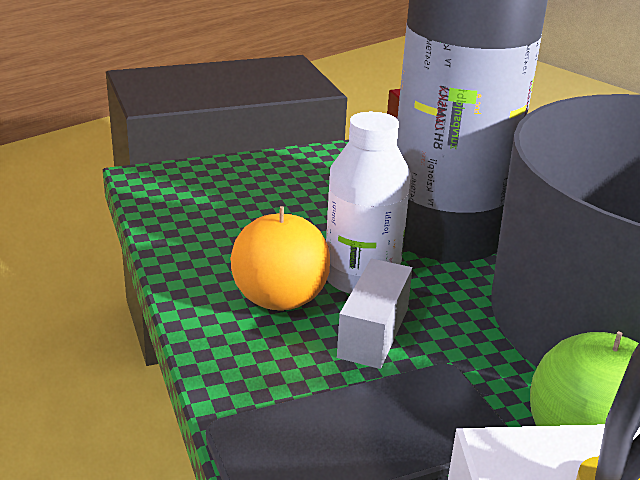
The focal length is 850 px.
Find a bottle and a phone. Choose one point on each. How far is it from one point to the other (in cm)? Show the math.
Bottle: at (366, 200), depth ≈ 52.5 cm
Phone: at (355, 430), depth ≈ 44.2 cm
Gap across the image ≈ 12.4 cm
Depth gap = 52.5 - 44.2 = 8.3 cm
Total distance = sqrt(gap across the image^2 + depth gap^2) = sqrt(12.4^2 + 8.3^2) = 14.9 cm
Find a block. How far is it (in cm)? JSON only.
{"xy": [374, 313], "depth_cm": 49.0}
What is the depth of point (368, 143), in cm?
51.8
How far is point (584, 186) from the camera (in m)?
0.607
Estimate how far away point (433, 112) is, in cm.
55.3
